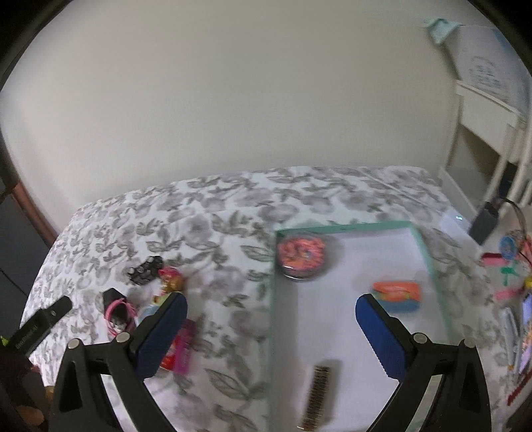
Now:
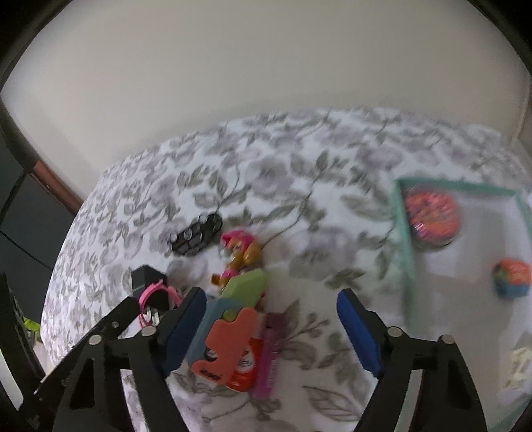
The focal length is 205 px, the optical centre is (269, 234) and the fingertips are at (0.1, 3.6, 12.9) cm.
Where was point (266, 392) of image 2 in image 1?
[182, 370]
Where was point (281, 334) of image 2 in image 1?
[190, 332]
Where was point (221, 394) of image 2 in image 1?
[157, 376]
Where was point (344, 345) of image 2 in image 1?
[231, 342]
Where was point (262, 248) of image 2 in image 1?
[185, 280]
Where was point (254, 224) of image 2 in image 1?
[183, 264]
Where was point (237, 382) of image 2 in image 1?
[164, 362]
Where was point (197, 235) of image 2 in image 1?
[146, 270]
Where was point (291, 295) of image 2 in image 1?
[201, 310]
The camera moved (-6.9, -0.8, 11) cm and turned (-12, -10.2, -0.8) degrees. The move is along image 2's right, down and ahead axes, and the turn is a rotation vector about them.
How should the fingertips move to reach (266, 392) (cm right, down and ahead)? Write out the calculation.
In image 1: (182, 370)
Lens distortion: too large to triangulate
Depth by eye: about 13.0 cm
Right of the camera: about -0.2 cm
Down from the camera: about 12.9 cm
Offset = (right, down, depth) - fingertips = (-0.2, 12.9, 13.0) - (0.1, 3.6, 12.9) = (-0.3, 9.3, 0.1) cm
Between the fingers? no
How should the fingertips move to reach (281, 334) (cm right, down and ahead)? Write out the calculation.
In image 1: (190, 332)
Lens distortion: too large to triangulate
Depth by eye: about 15.4 cm
Right of the camera: about 0.9 cm
Down from the camera: about 8.3 cm
Offset = (right, down, depth) - fingertips = (0.9, 8.3, 15.4) - (0.1, 3.6, 12.9) = (0.8, 4.7, 2.5) cm
Between the fingers? no
